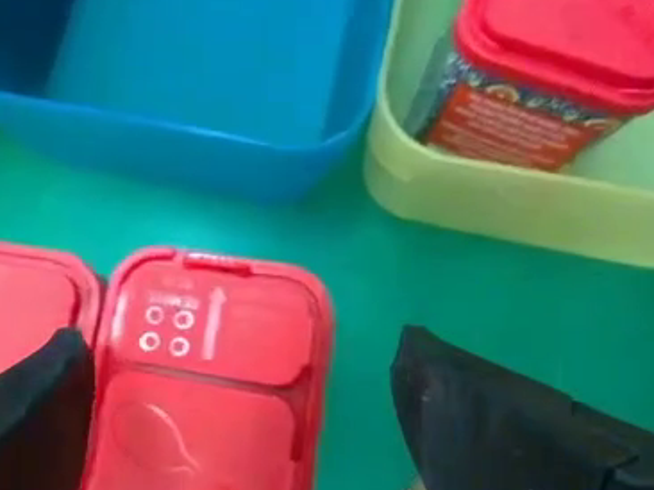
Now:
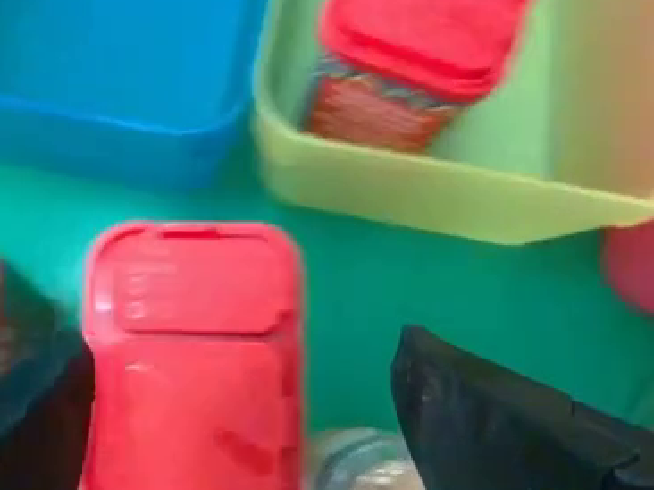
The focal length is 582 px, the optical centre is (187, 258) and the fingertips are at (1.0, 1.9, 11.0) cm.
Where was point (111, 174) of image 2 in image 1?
[208, 189]
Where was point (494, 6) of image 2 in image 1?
out of view
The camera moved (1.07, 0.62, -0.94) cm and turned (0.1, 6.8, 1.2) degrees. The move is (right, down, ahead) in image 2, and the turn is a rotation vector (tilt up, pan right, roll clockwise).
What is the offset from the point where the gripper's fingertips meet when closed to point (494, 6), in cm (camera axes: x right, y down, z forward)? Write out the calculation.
In image 1: out of view, so can't triangulate
Depth ≈ 14.3 cm
Right of the camera = (x - centre x) * depth / focal length = (494 - 187) * 14.3 / 582 = 7.5 cm
Down from the camera = (y - centre y) * depth / focal length = (6 - 258) * 14.3 / 582 = -6.2 cm
From the fingertips = (right, down, depth) - fingertips = (7.5, -6.2, 14.3) - (1.0, 1.9, 11.0) = (6.5, -8.1, 3.3) cm
Between the fingers? no
